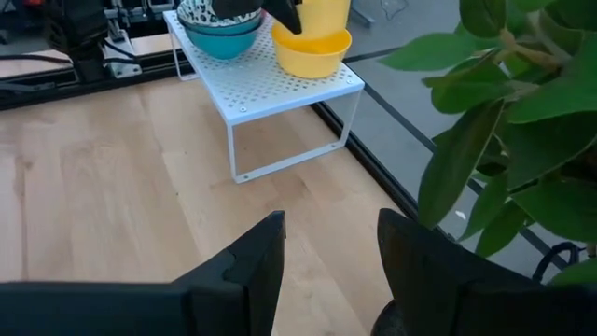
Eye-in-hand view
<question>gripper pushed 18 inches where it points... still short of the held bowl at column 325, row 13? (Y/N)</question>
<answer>N</answer>
